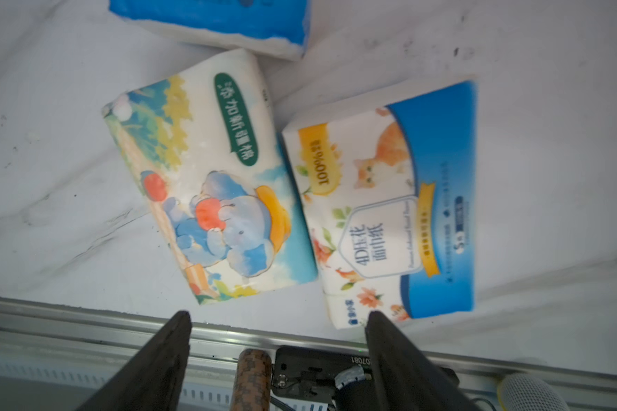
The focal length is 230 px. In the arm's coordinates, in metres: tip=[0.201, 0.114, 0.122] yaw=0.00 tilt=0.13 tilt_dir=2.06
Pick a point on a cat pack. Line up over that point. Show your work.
Cat pack: at (381, 150)
Going straight down, the gripper lands at: (284, 245)
Gap right in the picture ≈ 0.047 m
Gap up in the picture ≈ 0.060 m
Picture right, in the arm's axes = (cos(yaw), sin(yaw)) = (cos(0.00), sin(0.00)) = (1.000, 0.000)
Picture up, in the arm's axes = (-sin(yaw), cos(yaw)) = (0.000, 1.000)
Move = gap right × picture right + gap up × picture up = 0.047 × (1.000, 0.000) + 0.060 × (0.000, 1.000) = (0.047, 0.060) m
Target = tip + move = (0.201, 0.114) + (0.047, 0.060) = (0.248, 0.174) m
Length of the move = √(0.047² + 0.060²) = 0.076 m
Lined up before moving (within 0.02 m)? 0.076 ≥ 0.02, so no
